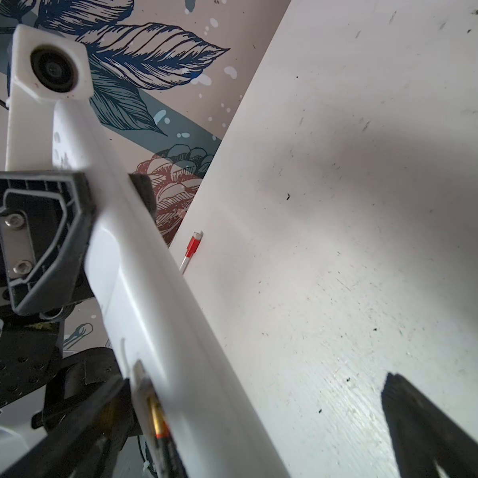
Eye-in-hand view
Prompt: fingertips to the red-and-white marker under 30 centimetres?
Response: No

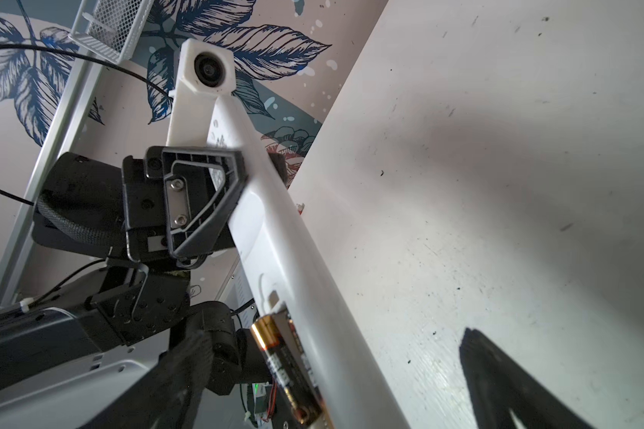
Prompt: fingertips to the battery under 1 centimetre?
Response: No

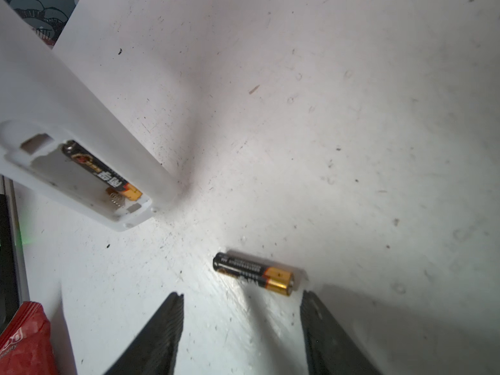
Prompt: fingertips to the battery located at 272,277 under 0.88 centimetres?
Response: No

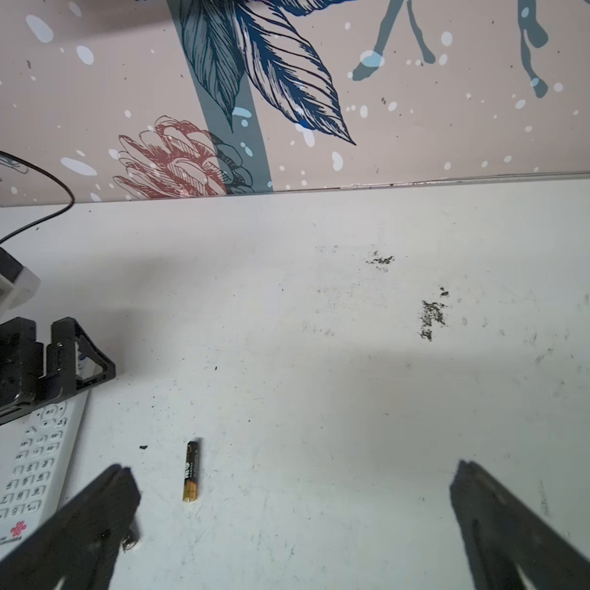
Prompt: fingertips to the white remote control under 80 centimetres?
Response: Yes

